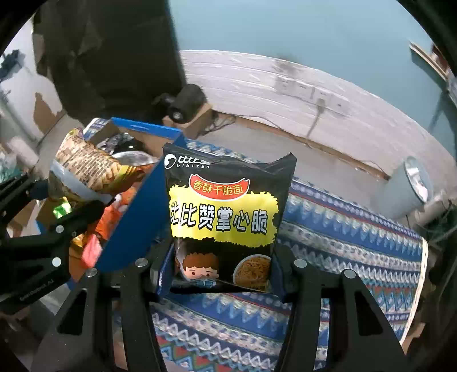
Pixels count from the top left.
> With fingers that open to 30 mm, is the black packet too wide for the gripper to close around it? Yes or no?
Yes.
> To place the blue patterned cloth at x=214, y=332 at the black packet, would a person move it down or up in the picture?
up
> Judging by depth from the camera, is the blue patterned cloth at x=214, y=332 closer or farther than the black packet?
farther
